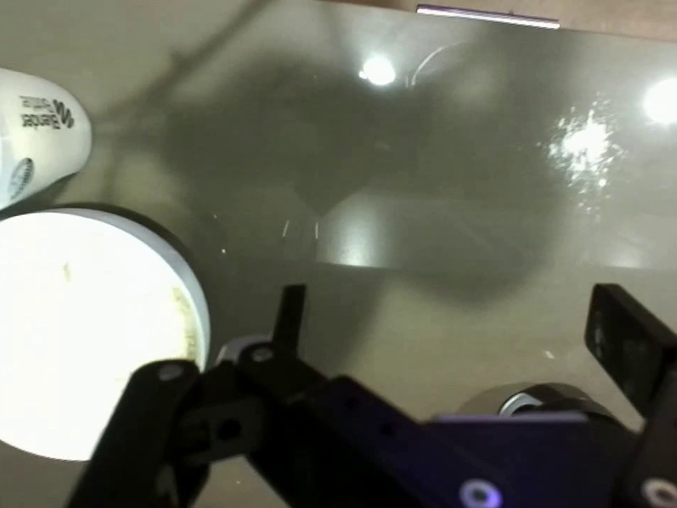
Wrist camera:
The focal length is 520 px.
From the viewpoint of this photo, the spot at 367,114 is 0.355 meters away.
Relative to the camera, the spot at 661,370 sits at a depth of 0.123 meters.
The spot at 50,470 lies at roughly 0.425 meters from the camera.
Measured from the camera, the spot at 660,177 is 0.372 meters away.
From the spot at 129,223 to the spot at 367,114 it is 0.171 meters.
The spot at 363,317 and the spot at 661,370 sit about 0.281 meters from each other.
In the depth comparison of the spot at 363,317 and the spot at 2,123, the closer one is the spot at 2,123.
